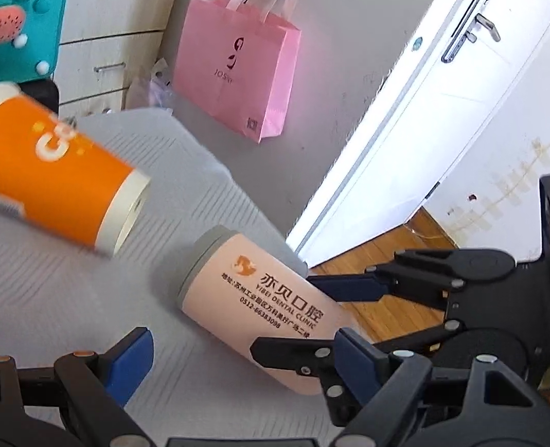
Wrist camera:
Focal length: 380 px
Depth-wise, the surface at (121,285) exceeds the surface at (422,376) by 152mm.
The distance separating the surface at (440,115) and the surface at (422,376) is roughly 1049mm.
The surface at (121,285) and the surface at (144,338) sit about 129mm from each other.
